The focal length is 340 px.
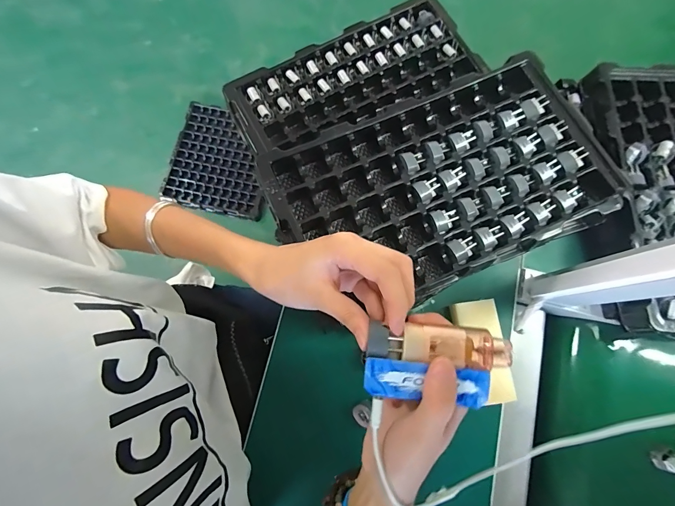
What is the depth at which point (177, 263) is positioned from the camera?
58.7cm

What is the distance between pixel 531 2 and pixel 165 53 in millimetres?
1760

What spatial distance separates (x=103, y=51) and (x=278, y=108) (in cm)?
154.3

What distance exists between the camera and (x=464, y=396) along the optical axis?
216 millimetres

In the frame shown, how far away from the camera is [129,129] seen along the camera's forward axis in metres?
1.45

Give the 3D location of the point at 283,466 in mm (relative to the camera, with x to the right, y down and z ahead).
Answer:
(-60, 237, 382)

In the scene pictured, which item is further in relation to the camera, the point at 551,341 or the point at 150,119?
the point at 150,119

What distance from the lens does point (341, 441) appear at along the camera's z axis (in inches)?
15.43

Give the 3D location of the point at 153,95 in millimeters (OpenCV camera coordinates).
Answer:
(-783, -668, 1460)

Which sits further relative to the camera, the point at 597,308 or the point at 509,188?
the point at 597,308

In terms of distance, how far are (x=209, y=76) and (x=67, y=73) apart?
0.62 meters

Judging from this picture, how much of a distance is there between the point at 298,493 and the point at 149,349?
0.27 m

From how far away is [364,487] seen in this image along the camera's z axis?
0.845 ft

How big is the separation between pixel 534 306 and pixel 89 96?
1778 millimetres

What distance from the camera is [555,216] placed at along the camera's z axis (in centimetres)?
36.4

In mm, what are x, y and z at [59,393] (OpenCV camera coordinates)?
(-157, 79, 194)

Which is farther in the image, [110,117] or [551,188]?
[110,117]

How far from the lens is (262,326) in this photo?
49.6cm

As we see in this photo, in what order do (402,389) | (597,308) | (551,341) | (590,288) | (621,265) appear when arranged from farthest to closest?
(551,341), (597,308), (590,288), (621,265), (402,389)

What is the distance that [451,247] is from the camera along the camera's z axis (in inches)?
14.11

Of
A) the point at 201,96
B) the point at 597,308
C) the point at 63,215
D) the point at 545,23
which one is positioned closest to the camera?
the point at 63,215

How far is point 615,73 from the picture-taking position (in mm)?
466

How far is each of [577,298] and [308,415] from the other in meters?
0.34
